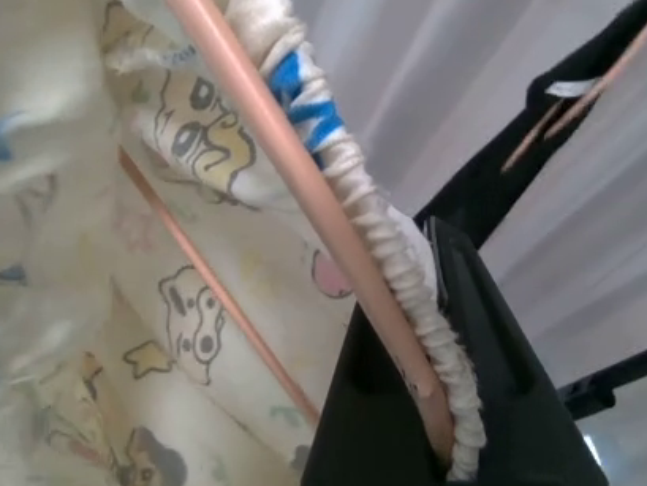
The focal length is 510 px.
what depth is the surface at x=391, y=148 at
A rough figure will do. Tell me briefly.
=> Maybe 116 centimetres.
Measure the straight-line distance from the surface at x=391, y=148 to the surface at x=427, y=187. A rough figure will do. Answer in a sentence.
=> The distance is about 12 centimetres.
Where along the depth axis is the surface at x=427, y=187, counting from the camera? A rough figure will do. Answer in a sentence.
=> The depth is 113 centimetres.
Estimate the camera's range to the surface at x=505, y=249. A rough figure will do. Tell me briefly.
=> Roughly 113 centimetres.
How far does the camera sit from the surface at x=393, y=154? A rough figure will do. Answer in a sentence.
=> It's about 116 centimetres away.
